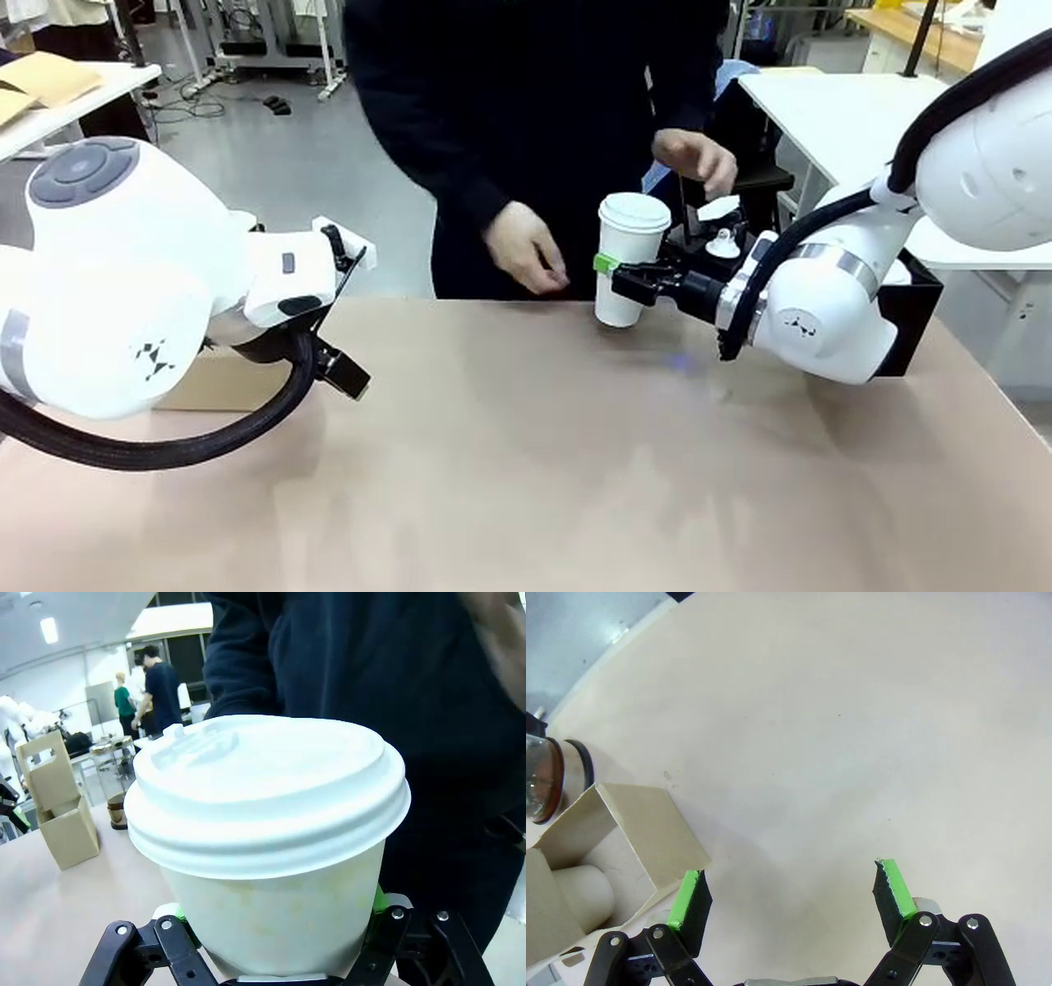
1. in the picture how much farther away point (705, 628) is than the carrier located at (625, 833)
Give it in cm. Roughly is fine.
10
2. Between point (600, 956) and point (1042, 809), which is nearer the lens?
point (600, 956)
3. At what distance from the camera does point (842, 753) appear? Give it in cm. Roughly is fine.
24
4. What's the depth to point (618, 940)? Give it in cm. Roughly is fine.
8
